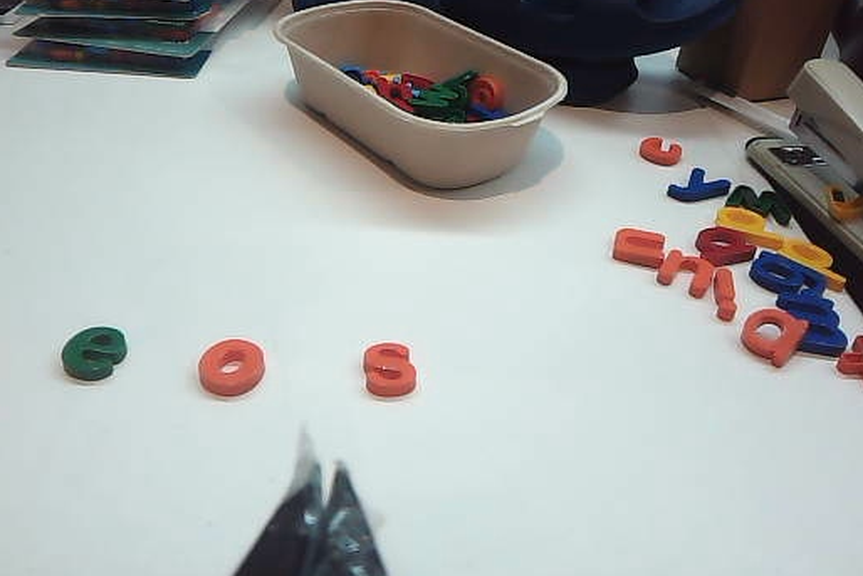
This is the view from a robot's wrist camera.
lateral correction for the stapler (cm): right by 24
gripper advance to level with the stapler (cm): 29
